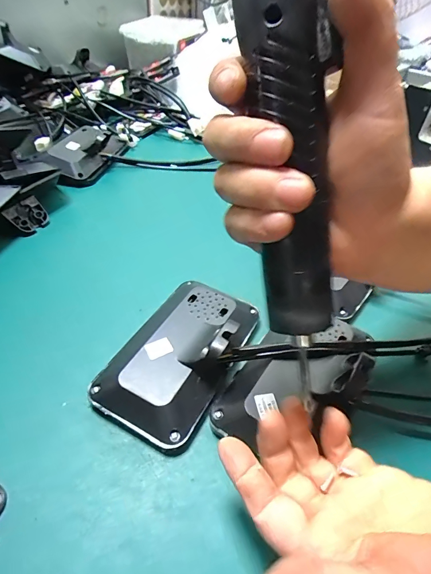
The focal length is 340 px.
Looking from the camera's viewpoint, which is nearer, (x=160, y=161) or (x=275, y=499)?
(x=275, y=499)

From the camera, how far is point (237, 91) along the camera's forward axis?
15.0 centimetres

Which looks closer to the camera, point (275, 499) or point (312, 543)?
point (312, 543)

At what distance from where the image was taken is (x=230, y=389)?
11.16 inches

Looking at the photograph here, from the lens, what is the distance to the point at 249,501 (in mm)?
181

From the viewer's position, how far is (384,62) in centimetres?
13.8

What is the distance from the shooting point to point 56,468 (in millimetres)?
243

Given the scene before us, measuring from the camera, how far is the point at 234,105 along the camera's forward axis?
0.153 meters

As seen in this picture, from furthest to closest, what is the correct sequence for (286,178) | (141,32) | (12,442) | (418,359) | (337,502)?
(141,32) > (418,359) > (12,442) > (337,502) > (286,178)

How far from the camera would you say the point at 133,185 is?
1.884 feet

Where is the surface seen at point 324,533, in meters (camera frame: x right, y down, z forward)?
(0.052, 0.117, 0.163)

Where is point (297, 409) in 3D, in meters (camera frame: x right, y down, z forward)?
(0.049, 0.072, 0.203)

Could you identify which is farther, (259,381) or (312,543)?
(259,381)

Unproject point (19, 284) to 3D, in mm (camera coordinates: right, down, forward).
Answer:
(-256, -3, 447)

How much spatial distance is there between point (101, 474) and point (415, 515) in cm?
19.7

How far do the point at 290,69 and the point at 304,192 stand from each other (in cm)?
5.3

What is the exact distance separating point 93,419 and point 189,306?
125 millimetres

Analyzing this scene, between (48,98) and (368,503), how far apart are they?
0.903 metres

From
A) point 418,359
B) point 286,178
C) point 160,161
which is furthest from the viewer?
point 160,161

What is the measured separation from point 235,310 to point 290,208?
19.4 centimetres

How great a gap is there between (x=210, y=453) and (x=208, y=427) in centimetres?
1.9

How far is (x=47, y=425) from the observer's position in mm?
262

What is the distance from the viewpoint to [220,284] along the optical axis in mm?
717
